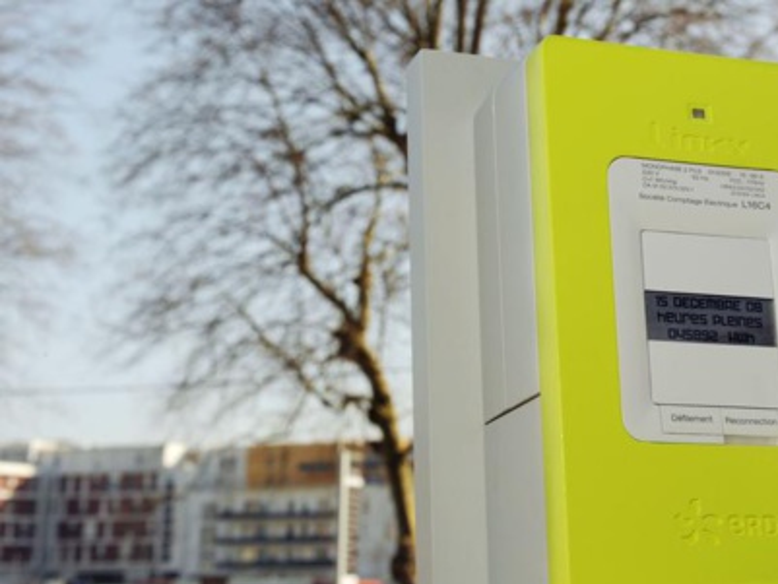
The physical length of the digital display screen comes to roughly 4.5 centimeters.
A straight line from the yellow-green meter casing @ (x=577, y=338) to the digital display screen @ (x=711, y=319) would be 4.9 centimeters long.
